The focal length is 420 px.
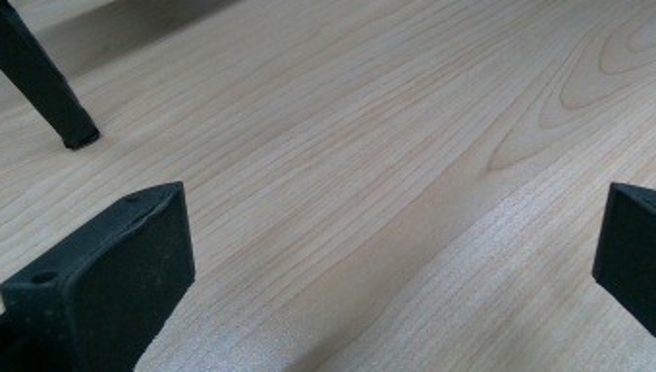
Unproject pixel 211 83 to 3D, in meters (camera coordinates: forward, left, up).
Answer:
(0.234, 0.064, 0.057)

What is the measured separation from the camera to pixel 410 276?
143 mm

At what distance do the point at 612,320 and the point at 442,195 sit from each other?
0.223ft

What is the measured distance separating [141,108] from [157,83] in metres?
0.022

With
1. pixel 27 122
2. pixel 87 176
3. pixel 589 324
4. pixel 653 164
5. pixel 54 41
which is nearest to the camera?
pixel 589 324

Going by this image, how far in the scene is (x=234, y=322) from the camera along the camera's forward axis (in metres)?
0.142

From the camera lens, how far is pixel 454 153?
0.175 m

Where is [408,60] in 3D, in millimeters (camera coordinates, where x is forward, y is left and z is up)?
(221, -43, 67)

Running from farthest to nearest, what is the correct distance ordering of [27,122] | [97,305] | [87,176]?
1. [27,122]
2. [87,176]
3. [97,305]

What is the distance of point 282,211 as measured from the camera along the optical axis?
16.9 centimetres

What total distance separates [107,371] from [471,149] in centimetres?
15.0

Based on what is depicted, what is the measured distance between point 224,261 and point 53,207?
90 millimetres

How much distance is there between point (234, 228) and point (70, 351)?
105mm

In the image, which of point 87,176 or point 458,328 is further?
point 87,176

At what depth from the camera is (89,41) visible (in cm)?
29.0

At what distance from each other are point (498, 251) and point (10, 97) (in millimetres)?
281

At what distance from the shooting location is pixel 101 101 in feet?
0.784

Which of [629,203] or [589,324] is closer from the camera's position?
[629,203]

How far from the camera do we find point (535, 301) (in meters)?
0.130

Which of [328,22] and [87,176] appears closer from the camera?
[87,176]

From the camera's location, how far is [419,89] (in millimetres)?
205

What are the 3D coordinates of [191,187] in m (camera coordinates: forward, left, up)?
(0.185, 0.059, -0.001)

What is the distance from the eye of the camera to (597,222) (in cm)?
14.4
